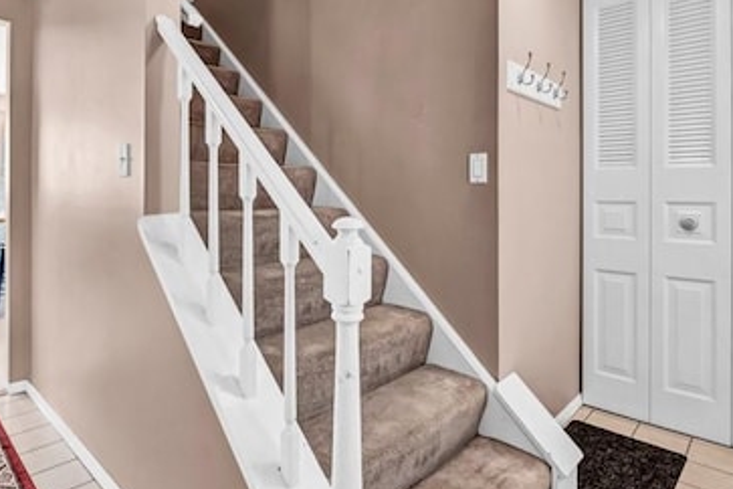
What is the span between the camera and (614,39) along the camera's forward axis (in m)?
2.51

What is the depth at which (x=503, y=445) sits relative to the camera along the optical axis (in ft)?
6.58

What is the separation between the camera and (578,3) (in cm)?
256

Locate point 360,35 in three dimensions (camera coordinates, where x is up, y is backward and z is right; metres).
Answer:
(1.06, -2.34, -0.04)

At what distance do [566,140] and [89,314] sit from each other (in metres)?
2.41

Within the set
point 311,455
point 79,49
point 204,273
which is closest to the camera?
point 311,455

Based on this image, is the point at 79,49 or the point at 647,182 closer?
the point at 79,49

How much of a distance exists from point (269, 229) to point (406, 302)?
70cm

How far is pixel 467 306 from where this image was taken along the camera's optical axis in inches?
83.9

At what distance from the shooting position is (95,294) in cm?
204

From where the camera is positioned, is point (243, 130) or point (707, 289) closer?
point (243, 130)

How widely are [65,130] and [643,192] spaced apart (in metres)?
2.87

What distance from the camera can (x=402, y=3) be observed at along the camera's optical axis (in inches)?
85.6

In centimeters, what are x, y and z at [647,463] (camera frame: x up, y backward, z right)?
(-90, -231, 117)

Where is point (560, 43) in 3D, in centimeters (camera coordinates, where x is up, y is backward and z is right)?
(101, -240, 95)

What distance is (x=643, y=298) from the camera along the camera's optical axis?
260 centimetres

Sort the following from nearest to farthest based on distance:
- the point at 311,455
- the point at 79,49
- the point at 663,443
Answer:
the point at 311,455, the point at 79,49, the point at 663,443

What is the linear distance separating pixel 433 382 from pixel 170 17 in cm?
172

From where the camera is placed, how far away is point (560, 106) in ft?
7.91

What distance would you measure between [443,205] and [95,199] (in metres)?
1.50

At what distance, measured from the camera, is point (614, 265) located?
266 cm

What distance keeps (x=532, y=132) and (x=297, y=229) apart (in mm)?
1415
